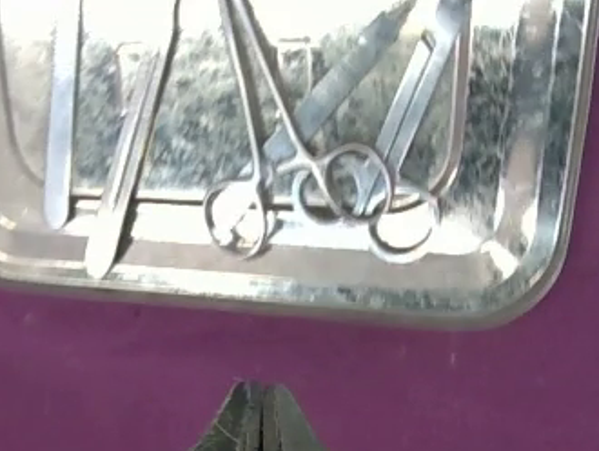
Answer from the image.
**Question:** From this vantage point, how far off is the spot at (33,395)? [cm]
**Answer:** 31.3 cm

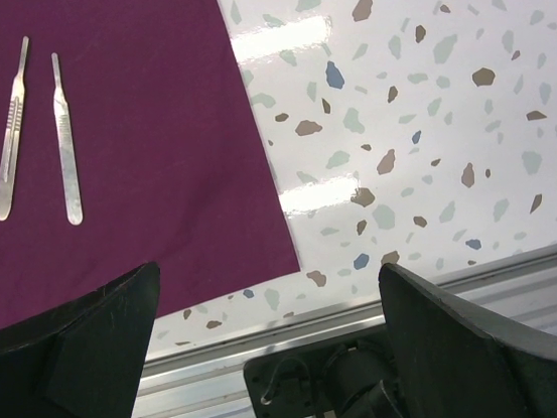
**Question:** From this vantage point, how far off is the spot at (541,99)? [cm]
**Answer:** 33.4 cm

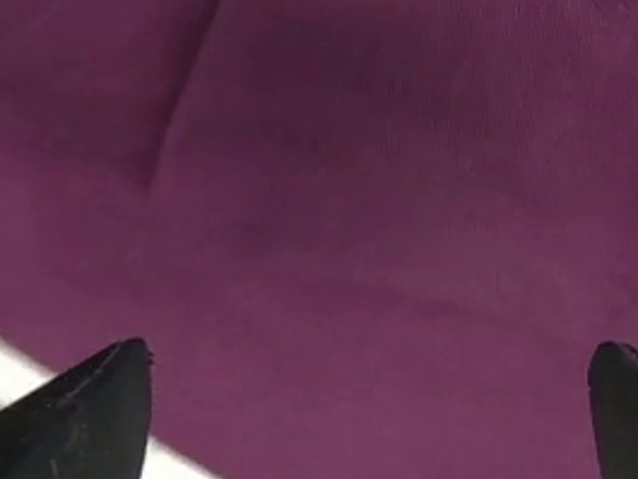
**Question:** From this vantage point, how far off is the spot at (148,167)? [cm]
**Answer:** 18.4 cm

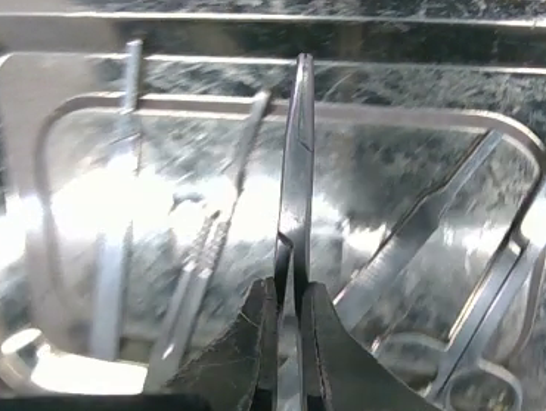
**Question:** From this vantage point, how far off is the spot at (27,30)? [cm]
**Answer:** 19.2 cm

